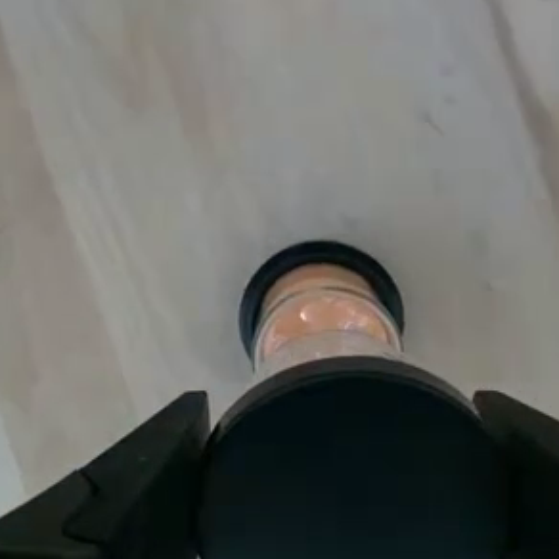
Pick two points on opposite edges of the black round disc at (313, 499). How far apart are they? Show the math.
Physical span ~ 4.0 cm
Edge pixels: (201, 499), (506, 499)
Apparent span = 506 - 201 = 305 px
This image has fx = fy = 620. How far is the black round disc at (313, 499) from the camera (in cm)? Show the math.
Distance = focal length * physical span / apparent span = 620 * 4.0 / 305 = 8.1 cm
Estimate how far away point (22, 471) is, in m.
0.191
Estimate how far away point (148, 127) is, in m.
0.171
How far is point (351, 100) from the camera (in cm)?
16.0
